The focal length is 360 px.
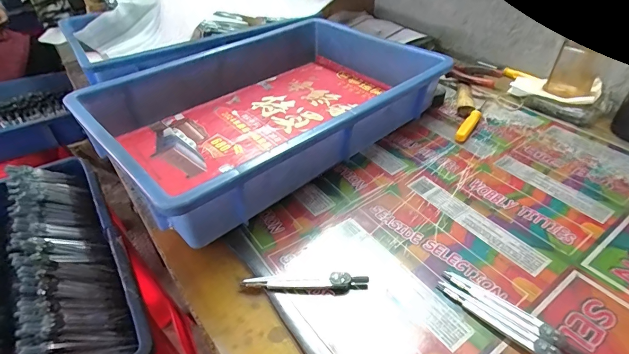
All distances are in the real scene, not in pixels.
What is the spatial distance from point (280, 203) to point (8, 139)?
68.7 centimetres

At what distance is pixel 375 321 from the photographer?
0.975 feet

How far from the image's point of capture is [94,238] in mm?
539

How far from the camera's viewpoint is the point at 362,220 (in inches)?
15.03

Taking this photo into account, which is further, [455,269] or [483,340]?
[455,269]

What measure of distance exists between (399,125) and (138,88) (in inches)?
14.12

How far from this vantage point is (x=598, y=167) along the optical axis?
0.440 metres

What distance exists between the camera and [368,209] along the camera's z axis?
1.296 feet

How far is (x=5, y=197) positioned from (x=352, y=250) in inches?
21.98

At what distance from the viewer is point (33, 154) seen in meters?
0.785

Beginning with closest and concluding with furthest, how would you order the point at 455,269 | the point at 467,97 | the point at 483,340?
the point at 483,340 → the point at 455,269 → the point at 467,97

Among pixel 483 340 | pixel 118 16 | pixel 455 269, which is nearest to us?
pixel 483 340

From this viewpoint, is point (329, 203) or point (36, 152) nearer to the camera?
point (329, 203)

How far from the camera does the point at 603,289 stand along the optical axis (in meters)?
0.313

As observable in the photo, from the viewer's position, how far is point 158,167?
0.455 meters

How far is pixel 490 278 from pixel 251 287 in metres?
0.213

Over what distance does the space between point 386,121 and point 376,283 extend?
0.727ft

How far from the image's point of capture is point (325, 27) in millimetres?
631

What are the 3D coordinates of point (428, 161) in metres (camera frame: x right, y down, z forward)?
(0.143, -0.020, 0.457)

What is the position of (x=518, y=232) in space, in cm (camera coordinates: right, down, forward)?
(20.6, 5.6, 36.8)

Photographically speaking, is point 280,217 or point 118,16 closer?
point 280,217

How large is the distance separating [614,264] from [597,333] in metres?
0.083

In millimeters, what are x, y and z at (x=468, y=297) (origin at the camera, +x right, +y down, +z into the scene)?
(131, 102, 308)
